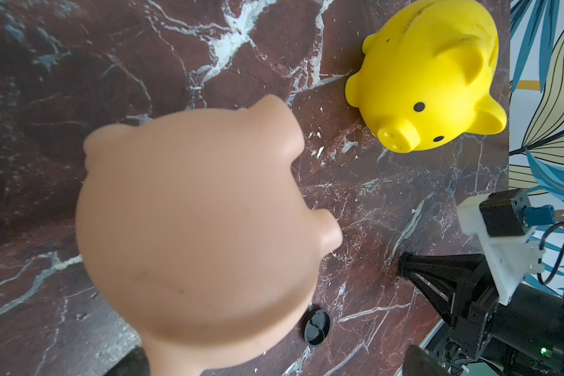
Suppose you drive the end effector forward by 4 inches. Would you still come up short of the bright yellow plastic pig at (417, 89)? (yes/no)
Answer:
Yes.
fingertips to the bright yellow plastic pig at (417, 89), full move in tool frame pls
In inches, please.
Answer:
right: 4.1, up: 3.0, forward: 5.7
